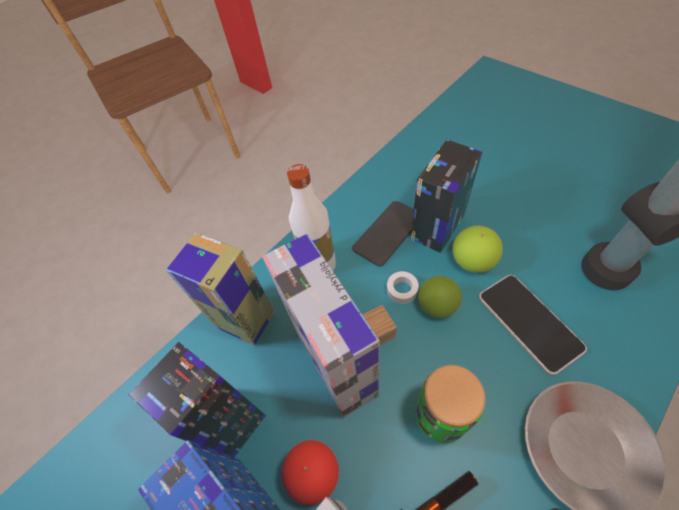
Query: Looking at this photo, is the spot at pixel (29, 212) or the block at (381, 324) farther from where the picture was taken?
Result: the spot at pixel (29, 212)
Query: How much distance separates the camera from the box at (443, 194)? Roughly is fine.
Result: 59 cm
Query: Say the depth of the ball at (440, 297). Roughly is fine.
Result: 59 cm
